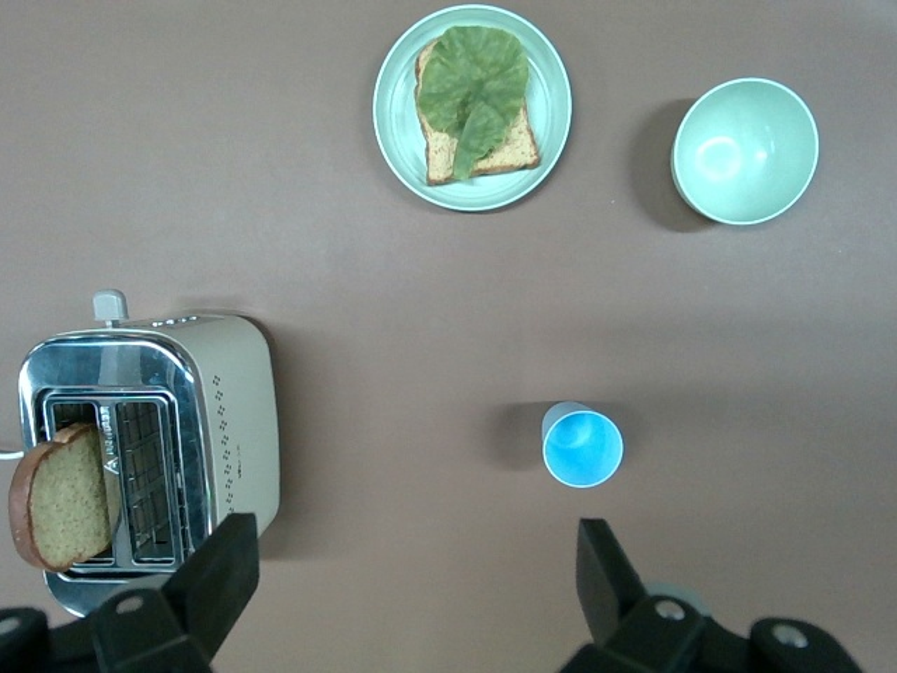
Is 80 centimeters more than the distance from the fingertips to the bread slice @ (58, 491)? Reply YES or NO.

YES.

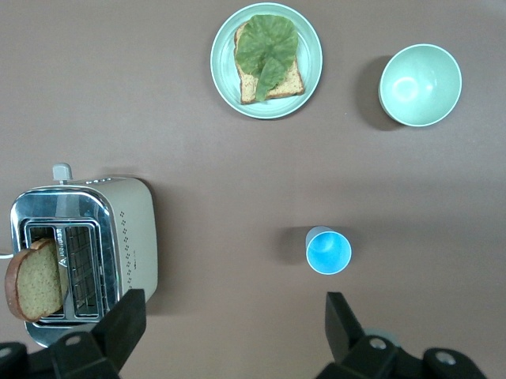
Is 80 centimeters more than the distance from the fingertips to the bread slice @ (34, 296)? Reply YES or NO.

YES.

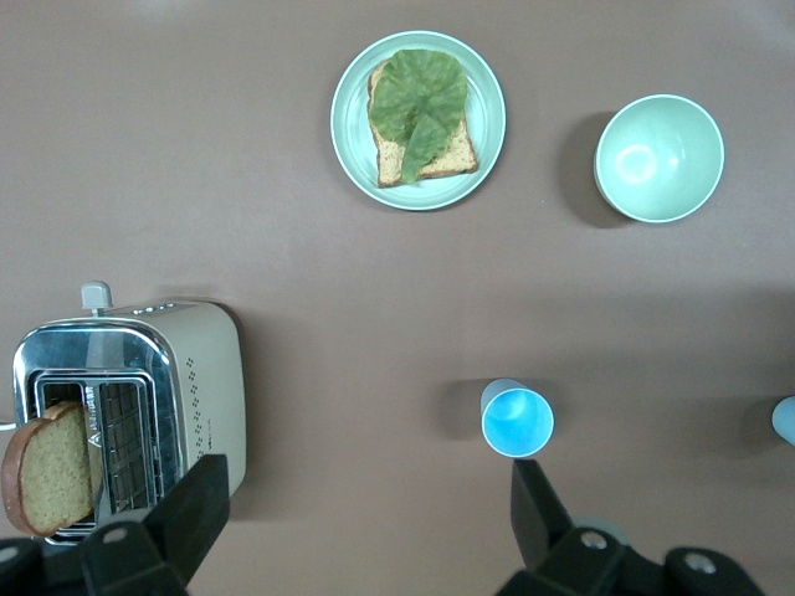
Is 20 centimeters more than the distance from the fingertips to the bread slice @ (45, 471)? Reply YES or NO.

NO.

